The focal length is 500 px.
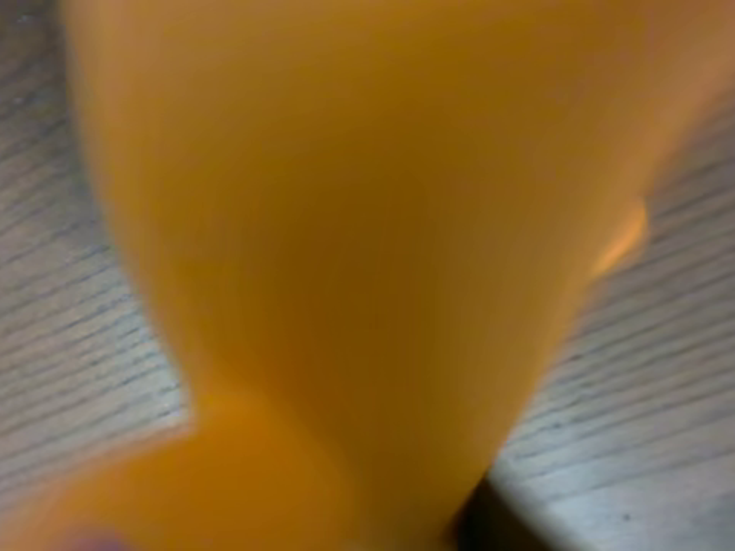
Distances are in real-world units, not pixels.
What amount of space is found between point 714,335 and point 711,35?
6.8 cm

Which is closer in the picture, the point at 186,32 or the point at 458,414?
the point at 186,32

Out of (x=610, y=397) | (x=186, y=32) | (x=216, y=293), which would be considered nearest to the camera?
(x=186, y=32)

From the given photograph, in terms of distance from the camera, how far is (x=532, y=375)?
0.117 metres

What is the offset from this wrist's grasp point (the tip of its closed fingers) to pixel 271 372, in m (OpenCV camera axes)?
(-0.019, -0.013, 0.015)

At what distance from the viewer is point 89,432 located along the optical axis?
0.394 ft

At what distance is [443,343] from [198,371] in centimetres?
5.5

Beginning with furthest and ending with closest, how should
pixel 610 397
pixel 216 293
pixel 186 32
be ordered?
pixel 610 397, pixel 216 293, pixel 186 32

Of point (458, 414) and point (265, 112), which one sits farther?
point (458, 414)

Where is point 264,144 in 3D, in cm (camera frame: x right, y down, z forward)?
(-1.9, -2.4, 8.9)

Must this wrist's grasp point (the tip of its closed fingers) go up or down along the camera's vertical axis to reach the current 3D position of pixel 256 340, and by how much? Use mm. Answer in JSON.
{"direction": "up", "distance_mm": 20}

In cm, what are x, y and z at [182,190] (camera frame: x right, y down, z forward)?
(-3.5, -1.6, 9.2)

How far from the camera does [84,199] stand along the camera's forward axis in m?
0.094

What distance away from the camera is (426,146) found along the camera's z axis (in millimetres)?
91

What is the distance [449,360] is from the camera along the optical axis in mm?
112

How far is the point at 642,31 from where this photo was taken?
0.085 meters

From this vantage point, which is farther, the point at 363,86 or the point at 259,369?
the point at 259,369

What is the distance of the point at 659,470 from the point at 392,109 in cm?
12.3

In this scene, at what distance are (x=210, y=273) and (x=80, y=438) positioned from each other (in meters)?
0.061

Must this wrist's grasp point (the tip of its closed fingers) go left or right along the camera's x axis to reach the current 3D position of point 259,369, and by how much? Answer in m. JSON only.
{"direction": "left", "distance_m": 0.021}

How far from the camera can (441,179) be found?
0.094m

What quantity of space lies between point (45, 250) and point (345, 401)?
7.0 centimetres

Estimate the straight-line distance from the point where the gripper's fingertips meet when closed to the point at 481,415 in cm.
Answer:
4.0

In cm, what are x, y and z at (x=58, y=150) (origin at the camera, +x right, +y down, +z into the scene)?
(-5.7, -2.3, 8.9)

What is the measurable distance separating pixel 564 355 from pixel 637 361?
0.019 m

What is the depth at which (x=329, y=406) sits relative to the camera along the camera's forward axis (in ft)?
0.362

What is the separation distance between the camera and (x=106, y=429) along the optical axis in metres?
0.120
